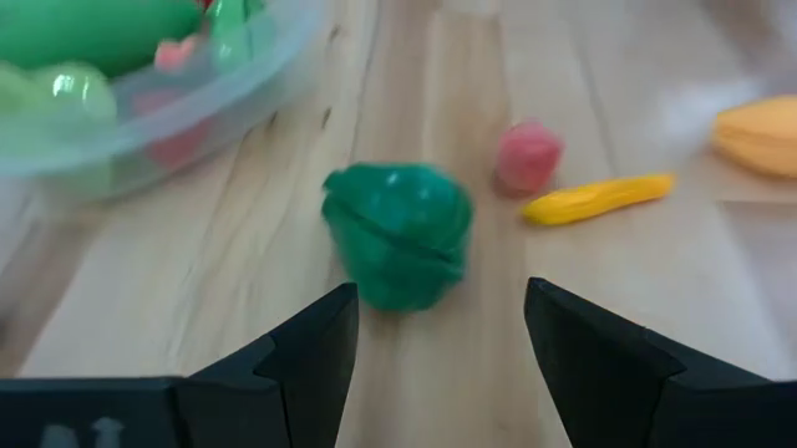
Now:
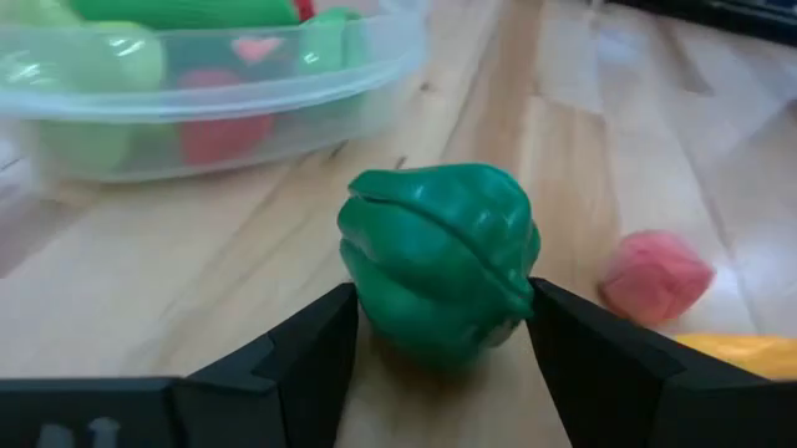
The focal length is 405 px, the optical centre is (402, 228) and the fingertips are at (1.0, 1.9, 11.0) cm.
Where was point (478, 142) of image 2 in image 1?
[390, 74]
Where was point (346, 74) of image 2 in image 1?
[260, 61]
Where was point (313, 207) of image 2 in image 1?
[266, 173]
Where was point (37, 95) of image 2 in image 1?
[36, 158]
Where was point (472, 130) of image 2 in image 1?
[383, 63]
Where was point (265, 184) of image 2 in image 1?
[225, 165]
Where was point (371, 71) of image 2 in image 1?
[279, 52]
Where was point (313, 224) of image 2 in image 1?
[270, 187]
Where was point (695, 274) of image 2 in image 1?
[549, 150]
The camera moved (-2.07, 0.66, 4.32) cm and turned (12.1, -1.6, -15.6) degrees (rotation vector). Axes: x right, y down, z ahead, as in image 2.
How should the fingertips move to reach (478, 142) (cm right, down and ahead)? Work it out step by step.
In image 1: (390, 74)
Lens distortion: small
Without the rotation = (390, 74) rotated by (-12.1, 1.6, 15.6) degrees = (430, 169)
Disparity in x = 430 - 478 = -48 px
Pixels from centre = 430 - 402 = 28 px
Depth = (focal length * move right - pixels from centre * move ahead) / disparity = (405 * (-2.07) - 28 * 4.32) / (-48) = (-838.35 - 120.96) / (-48) = -959.31 / (-48) = 20.0 cm
Right of the camera = (x - centre x) * depth / focal length = (478 - 402) * 20.0 / 405 = 3.8 cm
Down from the camera = (y - centre y) * depth / focal length = (142 - 228) * 20.0 / 405 = -4.2 cm
From the fingertips = (right, down, depth) - fingertips = (3.8, -4.2, 20.0) - (1.0, 1.9, 11.0) = (2.8, -6.1, 9.0) cm
Between the fingers? no
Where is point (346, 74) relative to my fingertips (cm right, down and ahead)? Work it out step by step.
In image 1: (260, 61)
Lens distortion: small
Without the rotation = (260, 61) rotated by (-12.1, 1.6, 15.6) degrees = (317, 127)
Disparity in y = 127 - 74 = 53 px
Pixels from centre = 127 - 228 = -101 px
Depth = (focal length * move down - pixels from centre * move ahead) / disparity = (405 * 0.66 - (-101) * 4.32) / 53 = (267.3 - (-436.32)) / 53 = 703.62 / 53 = 13.3 cm
Right of the camera = (x - centre x) * depth / focal length = (346 - 402) * 13.3 / 405 = -1.8 cm
Down from the camera = (y - centre y) * depth / focal length = (74 - 228) * 13.3 / 405 = -5.1 cm
From the fingertips = (right, down, depth) - fingertips = (-1.8, -5.1, 13.3) - (1.0, 1.9, 11.0) = (-2.8, -7.0, 2.3) cm
Between the fingers? no
